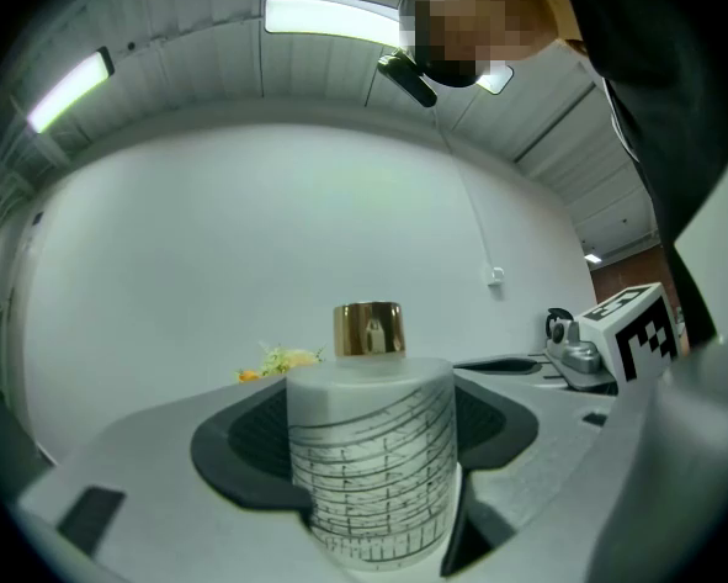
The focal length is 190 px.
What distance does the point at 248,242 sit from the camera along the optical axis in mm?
550

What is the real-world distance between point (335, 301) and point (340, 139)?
72.3 centimetres

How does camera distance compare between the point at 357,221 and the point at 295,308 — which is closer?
the point at 295,308

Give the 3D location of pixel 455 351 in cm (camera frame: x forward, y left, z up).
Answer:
(63.3, -33.8, -22.8)

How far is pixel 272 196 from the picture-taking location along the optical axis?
0.59 meters

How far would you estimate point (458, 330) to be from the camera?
650 millimetres

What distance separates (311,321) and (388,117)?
3.669ft

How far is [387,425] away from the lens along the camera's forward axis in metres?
0.06

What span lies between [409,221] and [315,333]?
0.53m

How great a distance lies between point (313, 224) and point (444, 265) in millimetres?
509

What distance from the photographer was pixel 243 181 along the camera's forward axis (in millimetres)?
573

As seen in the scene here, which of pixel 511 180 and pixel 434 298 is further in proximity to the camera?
pixel 511 180

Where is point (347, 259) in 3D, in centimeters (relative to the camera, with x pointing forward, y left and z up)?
(60.9, 5.4, 10.7)

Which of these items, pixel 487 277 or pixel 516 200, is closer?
pixel 487 277

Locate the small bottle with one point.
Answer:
(368,452)

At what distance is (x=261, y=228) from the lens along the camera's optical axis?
565mm

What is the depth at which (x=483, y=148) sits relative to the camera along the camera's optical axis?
3.097 ft

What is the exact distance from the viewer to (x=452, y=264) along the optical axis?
27.30 inches
